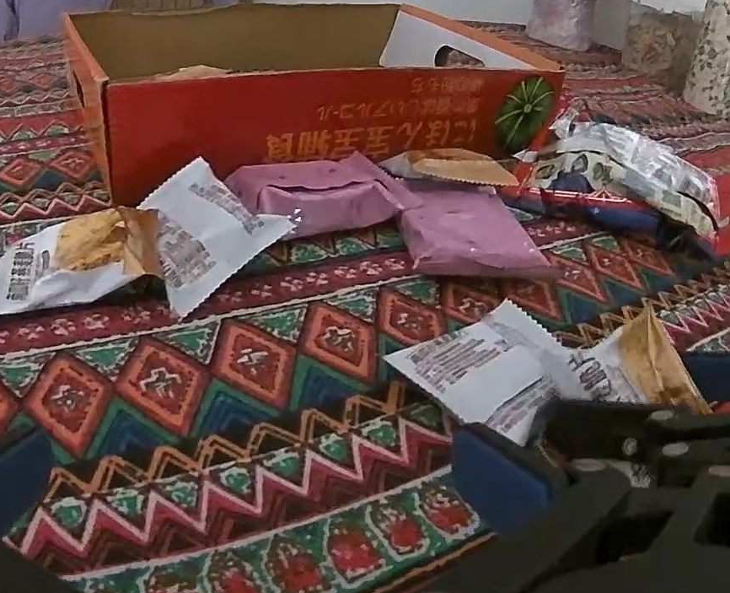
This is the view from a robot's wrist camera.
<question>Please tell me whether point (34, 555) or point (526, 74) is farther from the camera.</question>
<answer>Point (526, 74), I'd say.</answer>
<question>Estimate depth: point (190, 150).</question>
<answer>Approximately 31.9 cm.</answer>
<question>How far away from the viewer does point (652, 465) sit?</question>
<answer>Close to 15.3 cm.</answer>
